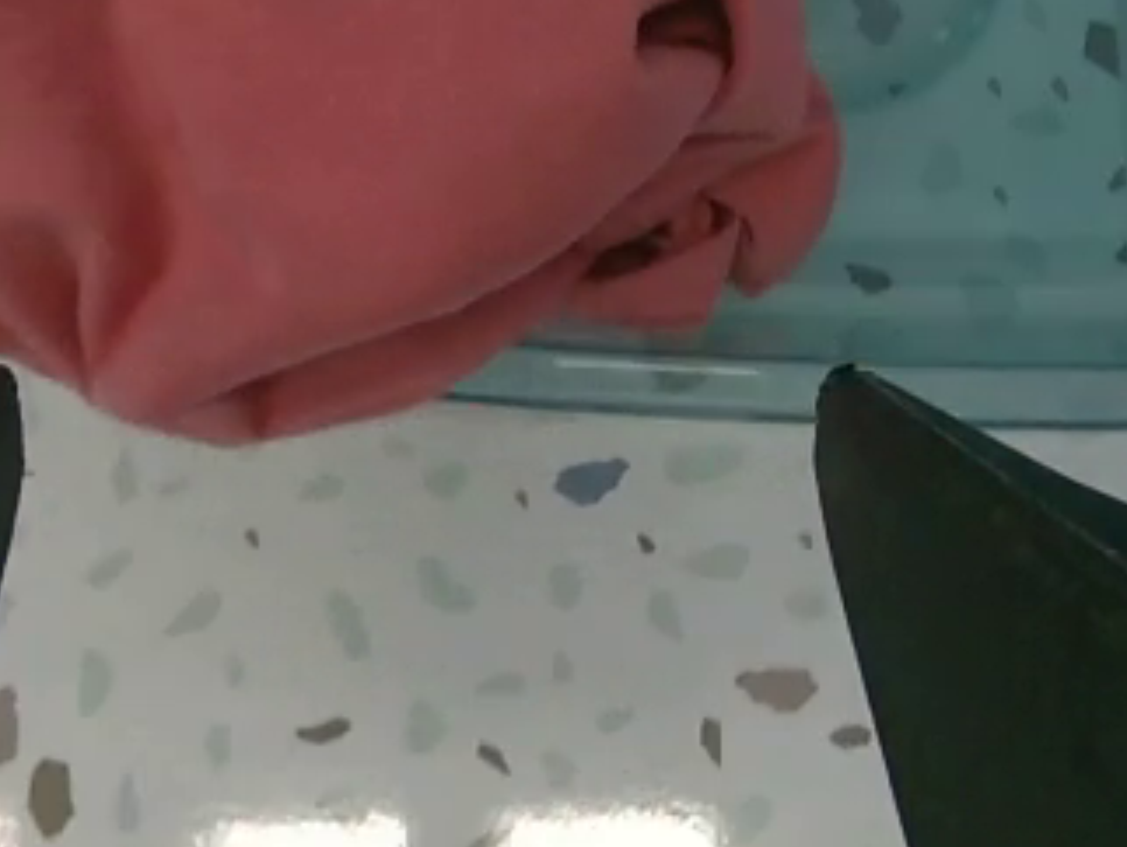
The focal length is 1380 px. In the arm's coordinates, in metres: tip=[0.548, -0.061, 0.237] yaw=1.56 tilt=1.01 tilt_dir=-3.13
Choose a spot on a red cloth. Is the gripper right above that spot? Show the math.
Red cloth: pixel (348, 57)
Where the gripper would land: (451, 411)
Error right in the picture ≈ -0.014 m
Error up in the picture ≈ 0.056 m
Picture right, in the arm's axes = (cos(yaw), sin(yaw)) = (cos(1.56), sin(1.56)) = (0.011, 1.000)
Picture up, in the arm's axes = (-sin(yaw), cos(yaw)) = (-1.000, 0.011)
Move = error right × picture right + error up × picture up = -0.014 × (0.011, 1.000) + 0.056 × (-1.000, 0.011) = (-0.056, -0.013) m
New position = tip + move = (0.548, -0.061) + (-0.056, -0.013) = (0.492, -0.074) m
Length of the move = √((-0.056)² + (-0.013)²) = 0.057 m
Lined up (within 0.02 m)? 0.057 ≥ 0.02, so no
